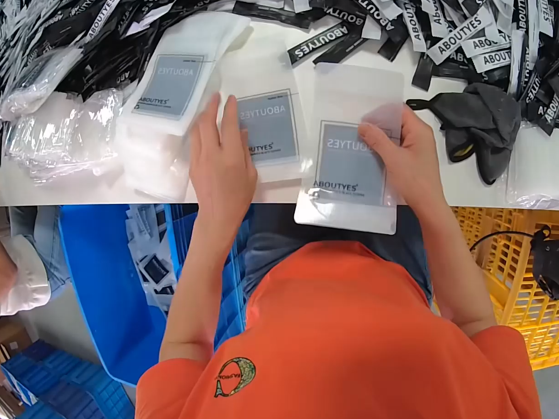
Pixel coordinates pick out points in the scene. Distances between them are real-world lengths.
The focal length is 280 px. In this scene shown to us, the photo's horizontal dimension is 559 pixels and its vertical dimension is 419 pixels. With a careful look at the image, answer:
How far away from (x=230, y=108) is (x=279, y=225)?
264 millimetres

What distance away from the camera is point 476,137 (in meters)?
0.31

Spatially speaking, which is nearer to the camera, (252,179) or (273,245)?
(252,179)

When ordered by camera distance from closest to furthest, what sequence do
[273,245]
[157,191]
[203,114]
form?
[203,114] → [157,191] → [273,245]

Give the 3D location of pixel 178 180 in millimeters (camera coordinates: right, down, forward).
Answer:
(-153, -44, 405)

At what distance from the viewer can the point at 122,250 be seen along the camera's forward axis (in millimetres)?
900

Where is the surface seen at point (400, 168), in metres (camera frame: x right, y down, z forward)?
(0.133, -0.046, 0.287)

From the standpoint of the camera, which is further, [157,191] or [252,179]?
[157,191]

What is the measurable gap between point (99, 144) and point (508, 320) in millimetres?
867

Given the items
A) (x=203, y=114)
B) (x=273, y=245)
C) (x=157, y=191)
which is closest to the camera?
(x=203, y=114)

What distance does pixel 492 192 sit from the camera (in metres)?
0.33

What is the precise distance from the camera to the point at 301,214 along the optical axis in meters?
0.33

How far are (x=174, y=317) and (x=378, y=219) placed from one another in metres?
0.30

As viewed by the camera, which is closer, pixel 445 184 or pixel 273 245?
pixel 445 184

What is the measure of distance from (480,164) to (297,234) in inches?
13.47

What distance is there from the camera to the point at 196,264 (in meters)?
0.35

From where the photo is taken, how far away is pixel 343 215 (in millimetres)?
328

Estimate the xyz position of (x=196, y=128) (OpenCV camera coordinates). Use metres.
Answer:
(-0.101, -0.099, 0.322)

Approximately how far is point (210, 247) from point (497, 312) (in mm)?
621

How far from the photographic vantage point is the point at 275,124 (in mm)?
379

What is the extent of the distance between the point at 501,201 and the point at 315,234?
336 mm

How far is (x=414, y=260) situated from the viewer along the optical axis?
44.8 centimetres

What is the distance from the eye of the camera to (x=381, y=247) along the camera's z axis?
0.46m
